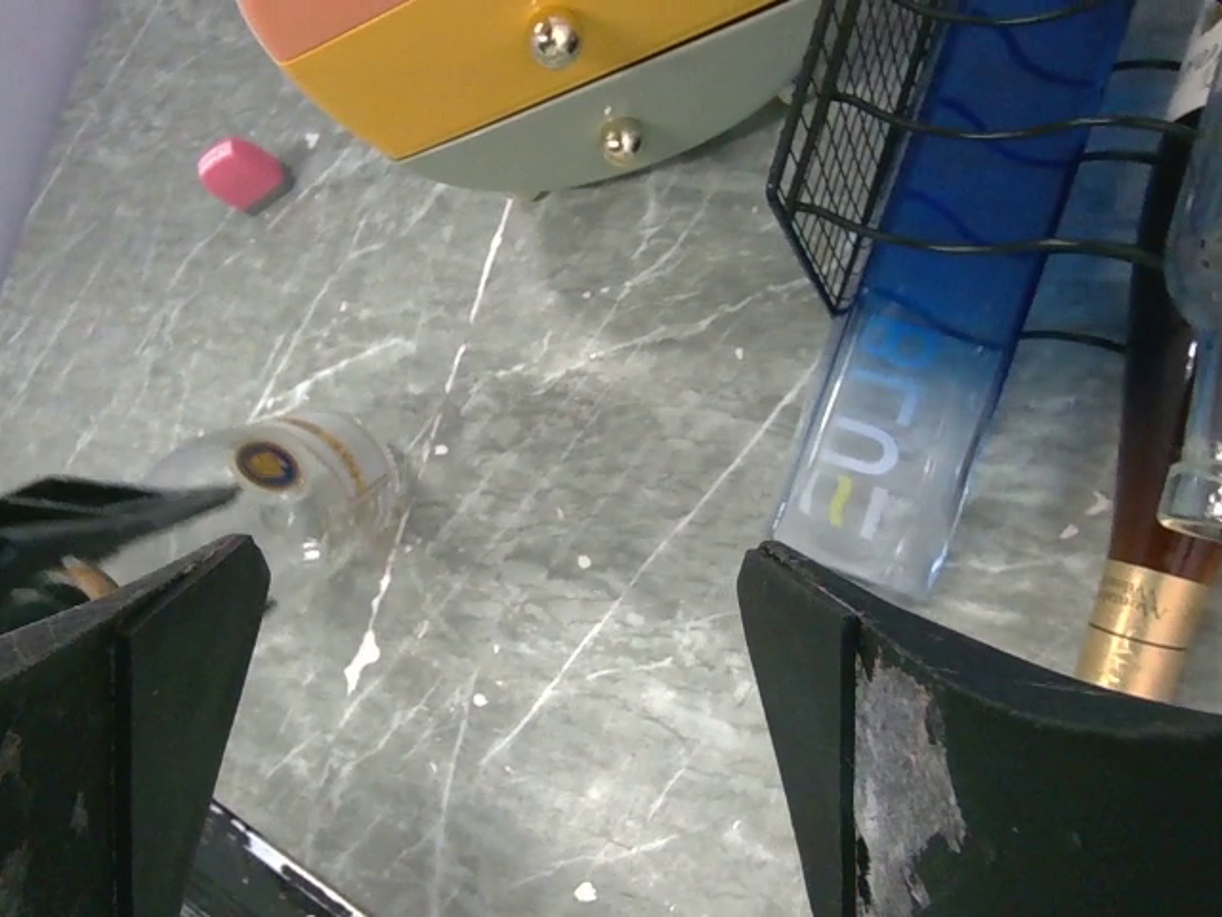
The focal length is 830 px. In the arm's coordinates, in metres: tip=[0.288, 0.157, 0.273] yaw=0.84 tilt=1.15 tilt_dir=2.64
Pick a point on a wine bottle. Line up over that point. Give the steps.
Wine bottle: at (1161, 568)
Where the gripper would land: (786, 609)
Offset right in the picture: about 0.134 m
Offset up in the picture: about 0.009 m
Picture right, in the arm's axes = (cos(yaw), sin(yaw)) = (cos(0.84), sin(0.84)) = (0.667, 0.745)
Picture up, in the arm's axes = (-sin(yaw), cos(yaw)) = (-0.745, 0.667)
Move = offset right * picture right + offset up * picture up = 0.134 * (0.667, 0.745) + 0.009 * (-0.745, 0.667) = (0.083, 0.106) m
Target = tip + move = (0.288, 0.157) + (0.083, 0.106) = (0.371, 0.263) m
Distance to move = sqrt(0.083^2 + 0.106^2) = 0.135 m
Already lined up (within 0.02 m)? 0.135 >= 0.02, so no
